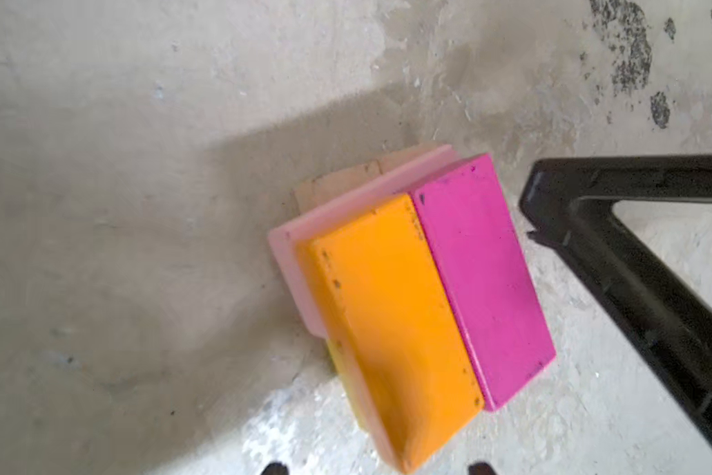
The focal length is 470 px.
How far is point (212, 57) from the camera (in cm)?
13.8
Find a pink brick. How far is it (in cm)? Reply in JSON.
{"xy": [460, 200], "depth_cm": 12.3}
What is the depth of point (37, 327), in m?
0.113
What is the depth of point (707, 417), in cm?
9.7
